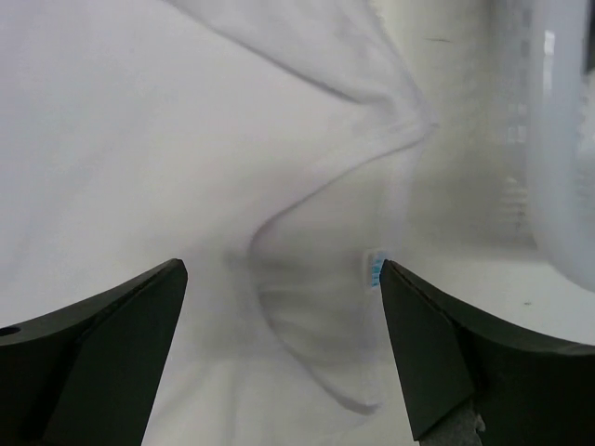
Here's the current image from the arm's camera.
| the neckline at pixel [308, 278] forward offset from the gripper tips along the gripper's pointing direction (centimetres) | 4 |
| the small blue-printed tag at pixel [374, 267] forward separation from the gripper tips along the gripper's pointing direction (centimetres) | 4 |
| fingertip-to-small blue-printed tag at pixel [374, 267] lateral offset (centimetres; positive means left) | -5 |
